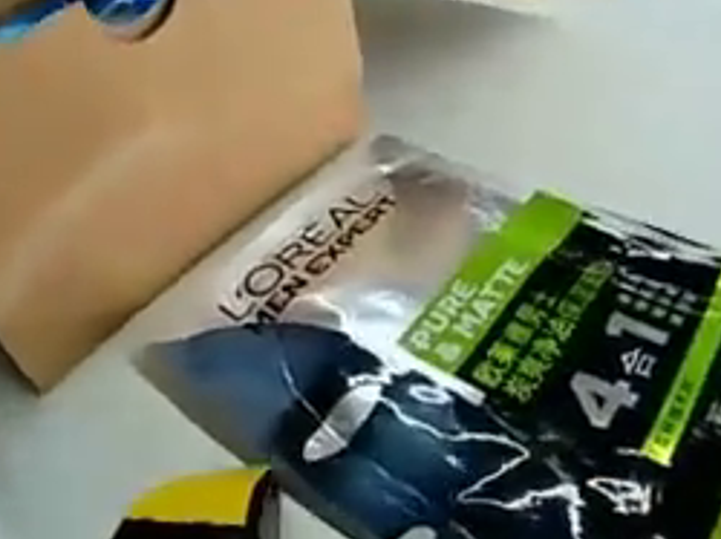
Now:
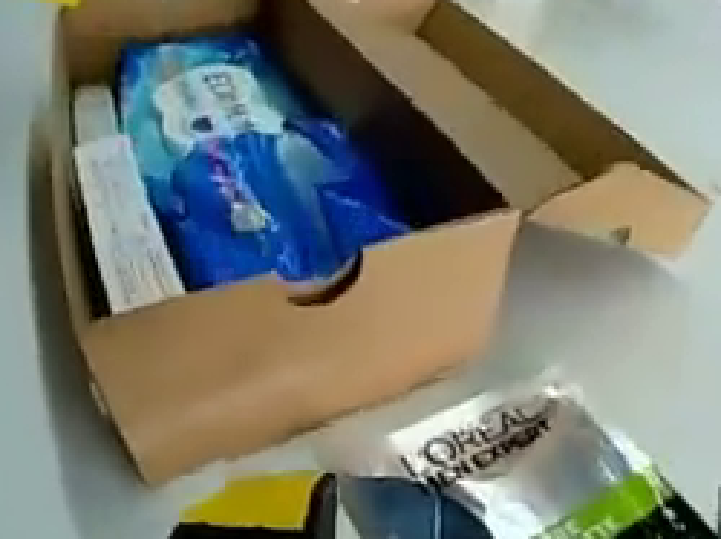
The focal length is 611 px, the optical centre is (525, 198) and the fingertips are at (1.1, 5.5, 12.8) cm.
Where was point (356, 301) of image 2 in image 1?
[185, 34]
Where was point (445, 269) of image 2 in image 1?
out of view
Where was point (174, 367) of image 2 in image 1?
out of view
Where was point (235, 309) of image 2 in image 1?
[50, 58]
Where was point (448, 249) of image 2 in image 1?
out of view
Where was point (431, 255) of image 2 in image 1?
out of view
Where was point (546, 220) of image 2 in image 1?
out of view
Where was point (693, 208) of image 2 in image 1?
out of view
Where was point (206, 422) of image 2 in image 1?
[69, 237]
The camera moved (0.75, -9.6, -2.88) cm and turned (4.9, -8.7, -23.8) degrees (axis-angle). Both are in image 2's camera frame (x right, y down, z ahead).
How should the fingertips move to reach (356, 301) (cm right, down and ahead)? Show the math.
Match in image 1: (185, 34)
Lens distortion: too large to triangulate
Depth by eye ≈ 19.0 cm
Right of the camera ≈ -5.5 cm
Down from the camera ≈ 3.3 cm
Offset = (right, down, depth) − fingertips = (-5.5, 3.3, 19.0) − (1.1, 5.5, 12.8) = (-6.6, -2.2, 6.2) cm
Between the fingers? no
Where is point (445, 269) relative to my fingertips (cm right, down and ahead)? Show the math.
Match in image 1: out of view, so can't triangulate
Depth by eye ≈ 21.0 cm
Right of the camera = (x − centre x) × depth ÷ focal length = (445 − 525) × 21.0 ÷ 611 = -2.7 cm
Down from the camera = (y − centre y) × depth ÷ focal length = (269 − 198) × 21.0 ÷ 611 = 2.4 cm
Offset = (right, down, depth) − fingertips = (-2.7, 2.4, 21.0) − (1.1, 5.5, 12.8) = (-3.8, -3.1, 8.2) cm
Between the fingers? no
